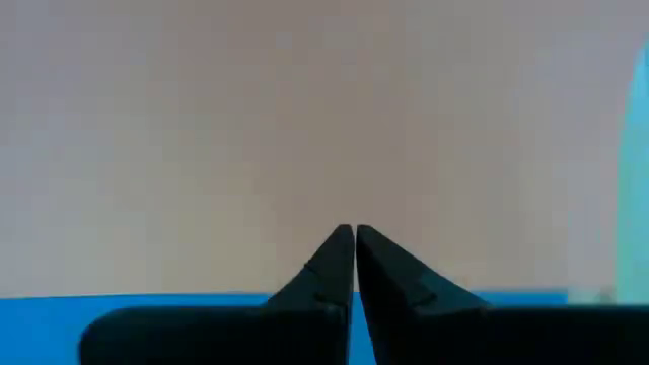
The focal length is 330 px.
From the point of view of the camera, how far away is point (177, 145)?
0.528 ft

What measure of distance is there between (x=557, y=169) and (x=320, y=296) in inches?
6.38

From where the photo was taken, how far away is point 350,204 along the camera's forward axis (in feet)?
0.534

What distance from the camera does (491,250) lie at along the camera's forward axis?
0.164 metres

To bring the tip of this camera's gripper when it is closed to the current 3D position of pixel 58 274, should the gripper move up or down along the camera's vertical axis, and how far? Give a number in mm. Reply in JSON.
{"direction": "down", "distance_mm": 24}

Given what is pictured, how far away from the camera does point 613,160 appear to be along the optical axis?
0.549 feet

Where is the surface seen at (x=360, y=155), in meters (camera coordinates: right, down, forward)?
(0.017, -0.015, 0.163)

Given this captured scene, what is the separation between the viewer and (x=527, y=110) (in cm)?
16.6

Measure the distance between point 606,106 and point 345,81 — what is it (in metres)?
0.136

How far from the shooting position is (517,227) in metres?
0.165

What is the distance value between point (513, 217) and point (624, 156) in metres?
0.067

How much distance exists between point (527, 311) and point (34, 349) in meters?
0.213

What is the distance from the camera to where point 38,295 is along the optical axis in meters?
0.157

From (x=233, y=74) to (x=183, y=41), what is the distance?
30 millimetres

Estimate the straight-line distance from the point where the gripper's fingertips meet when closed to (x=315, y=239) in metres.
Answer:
0.055

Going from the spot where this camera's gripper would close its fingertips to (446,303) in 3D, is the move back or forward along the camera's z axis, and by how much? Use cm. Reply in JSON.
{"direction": "back", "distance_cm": 5.1}

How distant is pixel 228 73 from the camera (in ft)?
0.532

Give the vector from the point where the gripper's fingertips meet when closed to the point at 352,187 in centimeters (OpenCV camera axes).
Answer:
(0.3, -1.8, 5.3)

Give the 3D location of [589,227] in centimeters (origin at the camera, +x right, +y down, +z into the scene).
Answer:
(13.5, 2.1, 16.6)

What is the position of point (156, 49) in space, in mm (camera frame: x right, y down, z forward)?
(-84, -68, 161)

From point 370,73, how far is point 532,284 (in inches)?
5.29

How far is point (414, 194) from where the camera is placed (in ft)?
0.537
